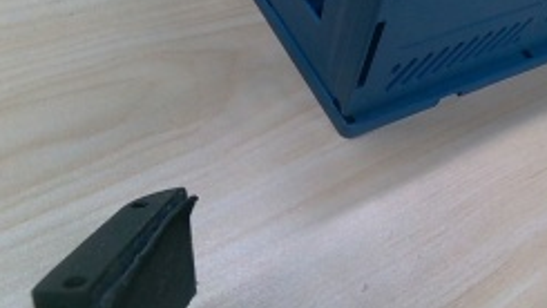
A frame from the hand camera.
The depth at the spot at (469,248) is 14.3 centimetres.
Looking through the camera, the spot at (112,92) is about 16.4 centimetres away.
A straight line from the spot at (16,36) to the spot at (353,130) would be 11.6 centimetres long.
The distance between the lens and the spot at (373,277) is 13.7 centimetres.
The camera sees the spot at (16,36) at a depth of 17.3 centimetres.
The segment joining the spot at (108,94) and the spot at (469,248) has a length of 12.5 centimetres.
